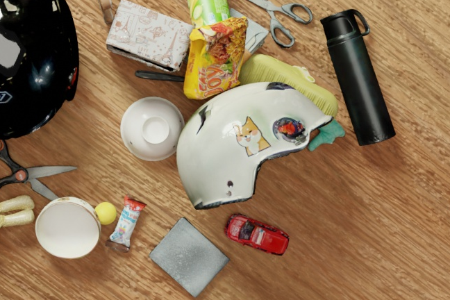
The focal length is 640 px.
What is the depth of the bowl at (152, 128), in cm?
113.5
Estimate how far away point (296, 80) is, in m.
1.107
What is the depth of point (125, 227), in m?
1.140
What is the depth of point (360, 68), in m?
1.125
